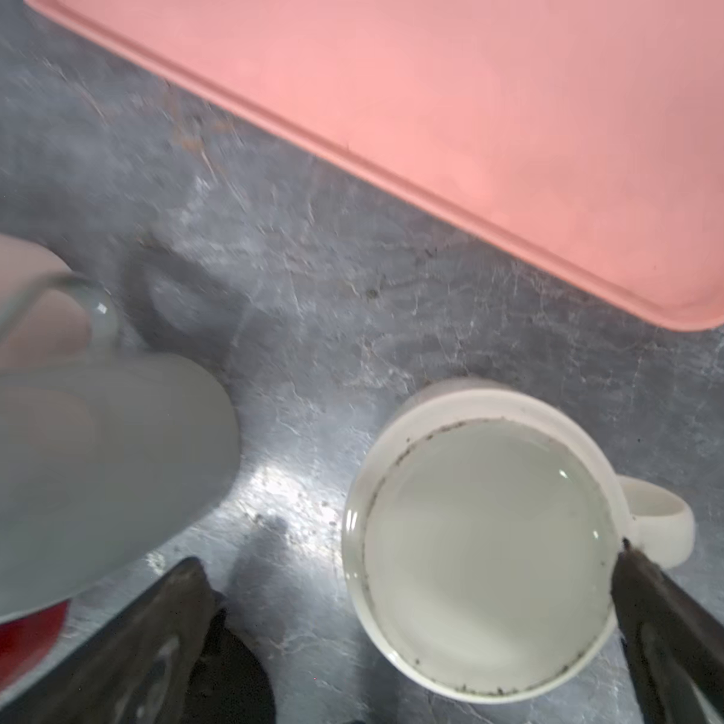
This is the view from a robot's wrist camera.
### how far r the fingers from the grey glazed mug
10.2 centimeters

### Whether the pink tray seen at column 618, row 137 is to the gripper's right. Write 1 for yes and 0 for no.
1

### How far must the end effector move forward until its tips are level with the pink tray?
14.5 centimeters

